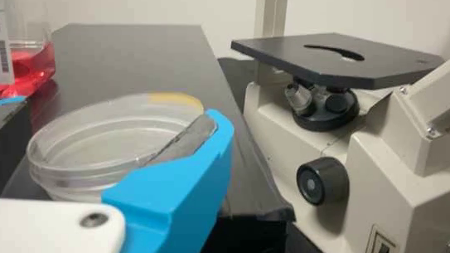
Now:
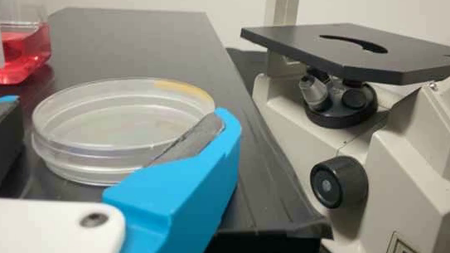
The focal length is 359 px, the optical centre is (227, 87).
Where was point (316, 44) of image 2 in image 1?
[298, 54]
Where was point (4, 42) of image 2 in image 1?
[14, 61]
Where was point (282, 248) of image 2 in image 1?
[253, 230]
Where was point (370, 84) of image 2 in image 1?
[352, 89]
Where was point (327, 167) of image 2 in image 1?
[311, 167]
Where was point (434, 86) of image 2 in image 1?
[404, 90]
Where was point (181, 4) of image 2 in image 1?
[178, 16]
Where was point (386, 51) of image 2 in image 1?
[362, 59]
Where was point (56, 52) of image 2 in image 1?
[60, 69]
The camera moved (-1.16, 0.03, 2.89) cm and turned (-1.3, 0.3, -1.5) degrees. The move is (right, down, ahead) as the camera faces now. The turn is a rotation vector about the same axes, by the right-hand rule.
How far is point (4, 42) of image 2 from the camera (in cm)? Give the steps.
Same point in image 1: (14, 61)
Lens distortion: small
Without the rotation = (14, 61) rotated by (1.3, -0.3, 1.5) degrees = (12, 47)
Shift in x = 12 - 4 = 8 px, too small to triangulate
Depth ≈ 26.2 cm
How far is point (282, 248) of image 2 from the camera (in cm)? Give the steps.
Same point in image 1: (253, 230)
Lens distortion: small
Without the rotation = (253, 230) rotated by (1.3, -0.3, 1.5) degrees = (247, 221)
Shift in x = 247 - 282 = -35 px
Pixels from centre = 247 - 227 = 20 px
Depth = (focal length × move right - pixels from centre × move ahead) / shift = (359 × (-1.16) - 20 × 2.89) / (-35) = (-416.44 - 57.8) / (-35) = -474.24 / (-35) = 13.5 cm
